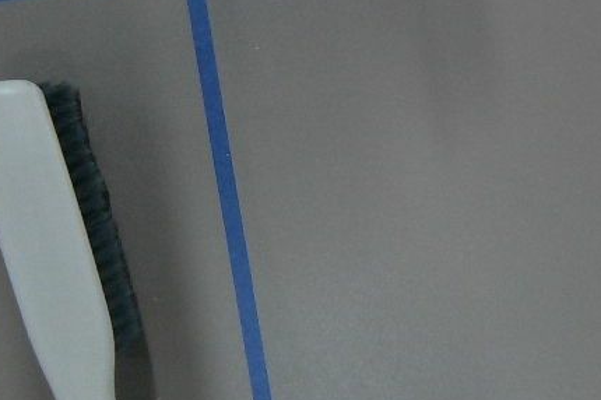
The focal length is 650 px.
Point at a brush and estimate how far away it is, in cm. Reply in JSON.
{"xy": [45, 192], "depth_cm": 29.5}
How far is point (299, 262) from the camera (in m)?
0.358
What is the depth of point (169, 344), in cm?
35.6
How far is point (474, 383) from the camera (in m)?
0.368
